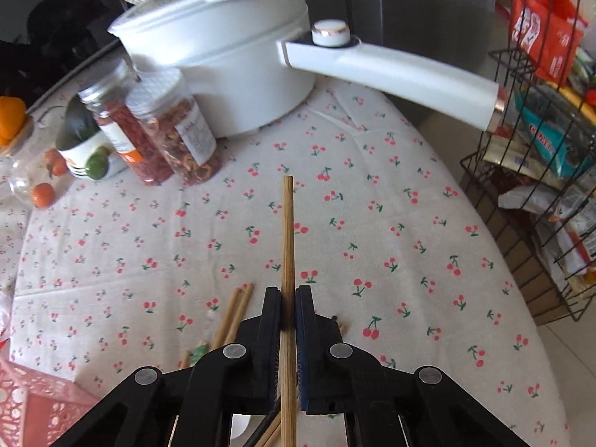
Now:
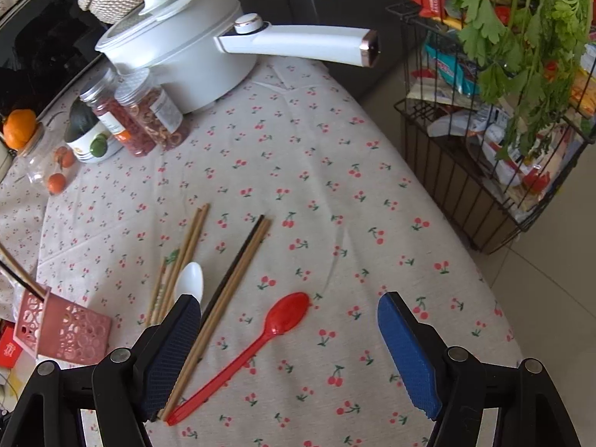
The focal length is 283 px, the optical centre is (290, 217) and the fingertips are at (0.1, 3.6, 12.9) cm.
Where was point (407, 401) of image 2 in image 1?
out of view
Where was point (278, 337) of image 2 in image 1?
out of view
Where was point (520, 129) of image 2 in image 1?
out of view
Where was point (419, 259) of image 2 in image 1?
[516, 384]
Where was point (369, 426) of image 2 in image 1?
out of view
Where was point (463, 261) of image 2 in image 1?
[550, 381]
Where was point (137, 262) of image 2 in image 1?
[144, 343]
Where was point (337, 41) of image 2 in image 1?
[457, 88]
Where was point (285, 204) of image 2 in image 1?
[366, 304]
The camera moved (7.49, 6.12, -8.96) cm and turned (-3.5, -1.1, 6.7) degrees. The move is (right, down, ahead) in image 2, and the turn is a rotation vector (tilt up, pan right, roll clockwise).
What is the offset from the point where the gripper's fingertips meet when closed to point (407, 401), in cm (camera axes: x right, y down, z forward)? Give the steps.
Match in image 1: out of view, so can't triangulate
Depth by eye ≈ 17.2 cm
Right of the camera ≈ 9.1 cm
Down from the camera ≈ 14.3 cm
From the fingertips = (right, down, depth) - fingertips = (9.1, 14.3, 17.2) - (0.1, 3.6, 12.9) = (9.0, 10.7, 4.3) cm
Between the fingers? no
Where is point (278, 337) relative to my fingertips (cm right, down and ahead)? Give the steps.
Match in image 1: out of view, so can't triangulate
Depth by eye ≈ 23.2 cm
Right of the camera ≈ -1.0 cm
Down from the camera ≈ 10.5 cm
From the fingertips = (right, down, depth) - fingertips = (-1.0, 10.5, 23.2) - (0.1, 3.6, 12.9) = (-1.1, 6.9, 10.3) cm
Between the fingers? no
